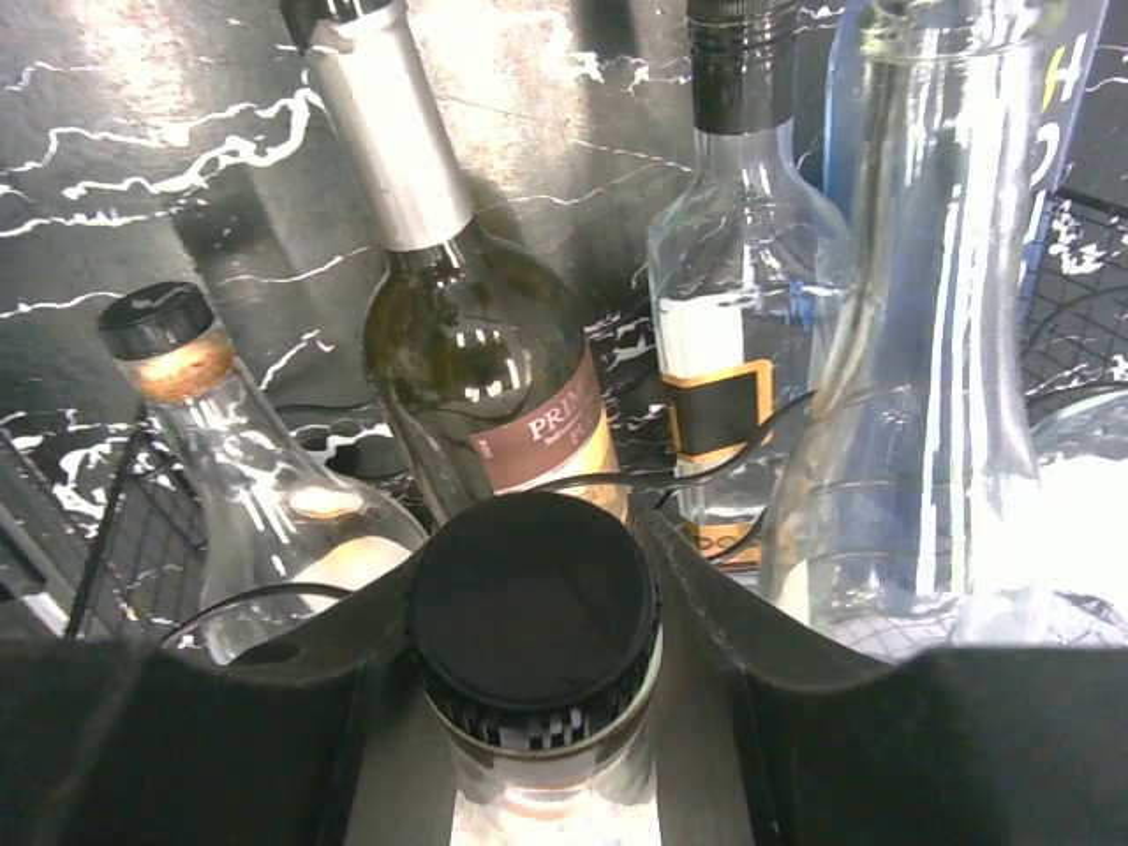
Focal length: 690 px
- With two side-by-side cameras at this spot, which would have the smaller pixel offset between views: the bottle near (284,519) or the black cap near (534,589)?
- The bottle
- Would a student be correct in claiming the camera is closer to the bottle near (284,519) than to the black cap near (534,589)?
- No
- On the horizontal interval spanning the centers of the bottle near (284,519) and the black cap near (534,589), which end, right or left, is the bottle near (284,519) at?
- Left
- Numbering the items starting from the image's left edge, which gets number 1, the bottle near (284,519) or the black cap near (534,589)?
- The bottle
